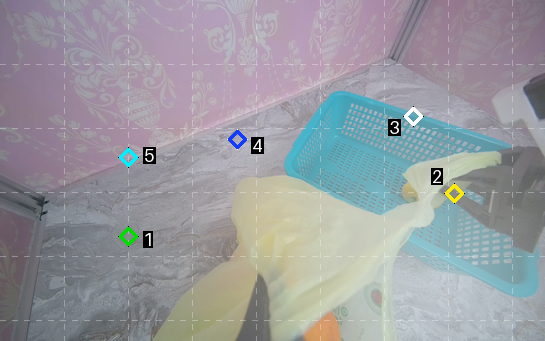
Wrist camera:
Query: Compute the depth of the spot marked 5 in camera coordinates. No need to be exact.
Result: 52 cm
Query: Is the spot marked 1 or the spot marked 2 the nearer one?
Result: the spot marked 2
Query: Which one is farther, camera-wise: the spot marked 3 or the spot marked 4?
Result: the spot marked 4
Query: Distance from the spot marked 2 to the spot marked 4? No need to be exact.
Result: 44 cm
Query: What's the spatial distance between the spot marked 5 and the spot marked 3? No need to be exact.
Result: 70 cm
